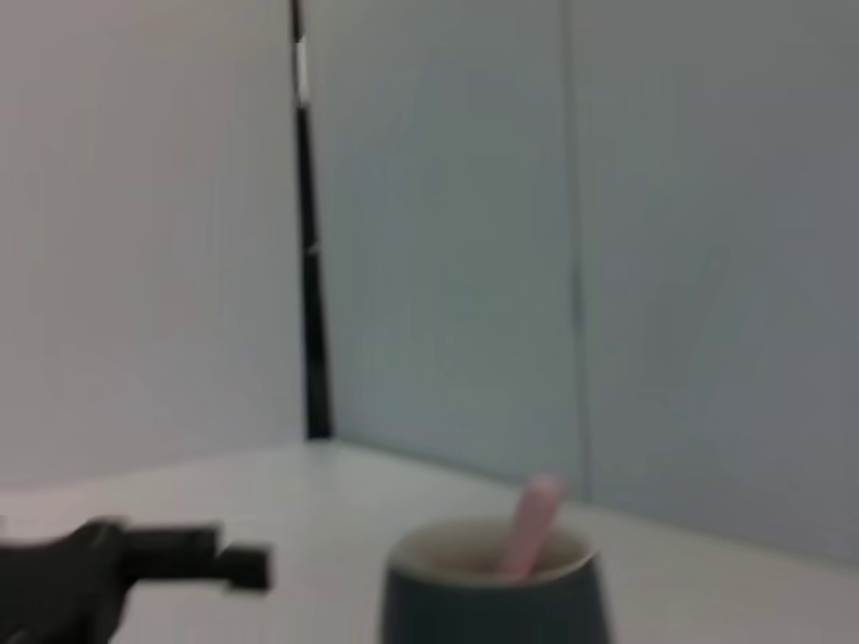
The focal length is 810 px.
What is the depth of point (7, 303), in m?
0.767
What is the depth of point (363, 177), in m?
0.892
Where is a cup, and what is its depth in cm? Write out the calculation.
Location: (446, 593)
Edges: (387, 581), (599, 581)
Apparent span = 599 - 387 = 212 px
Actual span ≈ 7.8 cm
Distance from the camera = focal length × actual span / apparent span = 810 × 7.8 / 212 = 29.8 cm
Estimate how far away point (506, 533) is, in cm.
34.8
